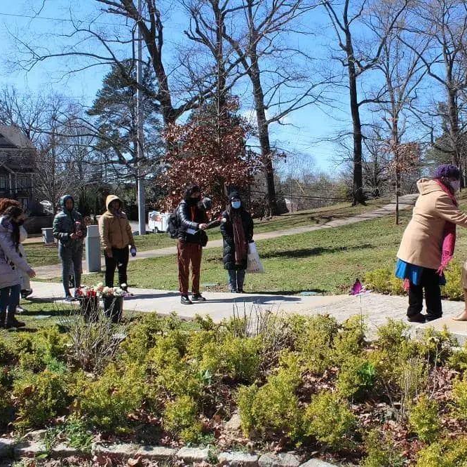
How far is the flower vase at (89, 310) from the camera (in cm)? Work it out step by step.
Endpoints: (88, 296), (88, 322)
Real size ≈ 28.3 cm
Apparent size = 322 − 296 = 26 px
Focal length ≈ 560 px
Distance from the camera = focal length × real size / apparent size = 560 × 28.3 / 26 = 609.5 cm
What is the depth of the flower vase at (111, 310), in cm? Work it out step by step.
Endpoints: (113, 294), (113, 323)
Real size ≈ 31.4 cm
Apparent size = 323 − 294 = 29 px
Distance from the camera = focal length × real size / apparent size = 560 × 31.4 / 29 = 606.3 cm
